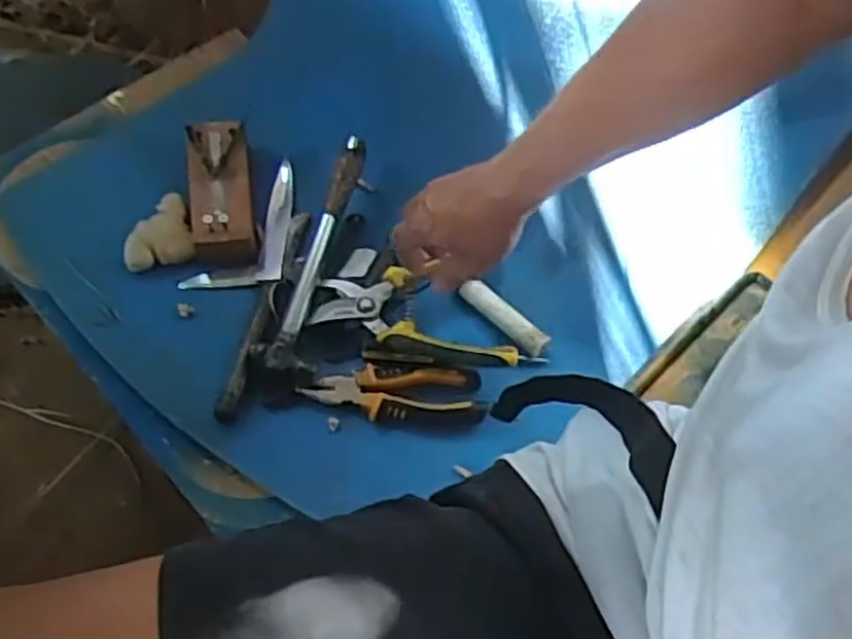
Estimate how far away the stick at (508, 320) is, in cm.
73.0
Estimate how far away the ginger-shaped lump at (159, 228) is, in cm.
74.0
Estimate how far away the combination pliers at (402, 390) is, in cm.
69.8
